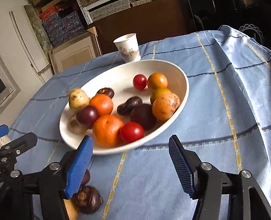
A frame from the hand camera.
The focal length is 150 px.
Which is nearer to the camera, would you say: the white bowl at pixel (185, 86) or the dark brown fruit at pixel (89, 199)? Reply in plain English. That would be the dark brown fruit.
depth from camera for the paper cup at pixel (128, 50)
(in mm) Reply in plain English. That's 413 millimetres.
How far into the scene is the spot at pixel (164, 207), counting from the camera? (in mm) Reply in plain English. I'd estimate 136 millimetres.
The spot at pixel (20, 18): more than 500 millimetres from the lens or not? yes
In terms of distance from the camera, does the spot at pixel (186, 27) exceed the spot at pixel (44, 67)? no
Please report how much more distance separates the camera from the spot at pixel (45, 12) than from the spot at pixel (69, 75). (in mm) Reply in plain English. The spot at pixel (45, 12) sits 574 millimetres further back.
How far back from the lens is the spot at pixel (28, 105)? (in mm) Reply in plain English. It's about 486 millimetres away.
